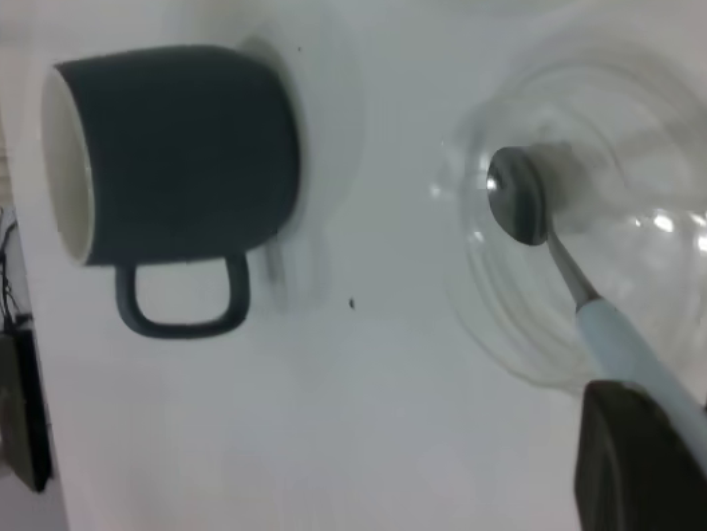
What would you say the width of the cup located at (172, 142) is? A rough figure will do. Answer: About 10 cm, judging by the image.
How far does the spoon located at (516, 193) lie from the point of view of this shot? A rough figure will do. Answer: The spoon located at (516, 193) sits about 22 cm away.
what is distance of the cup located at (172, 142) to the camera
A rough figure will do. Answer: Somewhere near 30 cm.
